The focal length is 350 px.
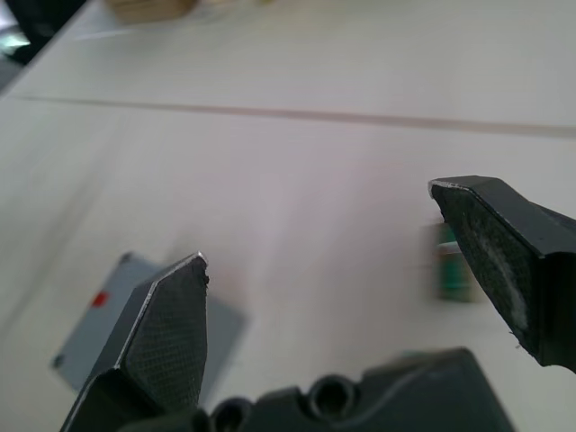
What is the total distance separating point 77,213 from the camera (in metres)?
0.28

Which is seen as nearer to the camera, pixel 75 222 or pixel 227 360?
pixel 227 360

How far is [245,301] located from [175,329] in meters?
0.12

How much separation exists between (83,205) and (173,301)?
0.24 meters

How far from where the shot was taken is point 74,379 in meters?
0.18

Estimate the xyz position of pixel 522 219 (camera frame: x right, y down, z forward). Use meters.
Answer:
(0.044, 0.001, 0.065)

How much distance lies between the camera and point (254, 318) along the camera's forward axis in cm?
18.7

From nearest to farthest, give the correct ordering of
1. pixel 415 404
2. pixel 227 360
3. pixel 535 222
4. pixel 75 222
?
pixel 415 404 < pixel 535 222 < pixel 227 360 < pixel 75 222

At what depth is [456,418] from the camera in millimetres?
42

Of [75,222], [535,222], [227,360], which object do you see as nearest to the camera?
[535,222]

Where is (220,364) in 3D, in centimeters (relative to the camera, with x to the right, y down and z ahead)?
(-3.4, 7.5, 17.5)

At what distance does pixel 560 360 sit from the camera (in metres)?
0.06

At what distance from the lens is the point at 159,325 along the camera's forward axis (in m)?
0.07

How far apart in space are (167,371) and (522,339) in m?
0.07

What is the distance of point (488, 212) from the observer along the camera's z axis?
70 millimetres

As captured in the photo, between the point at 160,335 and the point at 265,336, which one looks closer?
the point at 160,335

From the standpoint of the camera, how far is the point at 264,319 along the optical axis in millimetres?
186

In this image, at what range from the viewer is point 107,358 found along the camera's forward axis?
63mm

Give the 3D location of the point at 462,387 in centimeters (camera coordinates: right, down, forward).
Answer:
(2.2, 2.2, 4.4)

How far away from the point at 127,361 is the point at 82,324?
0.17 meters

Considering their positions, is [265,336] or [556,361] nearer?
[556,361]

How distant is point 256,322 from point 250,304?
0.01 meters

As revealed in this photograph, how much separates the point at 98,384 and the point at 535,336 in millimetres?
81
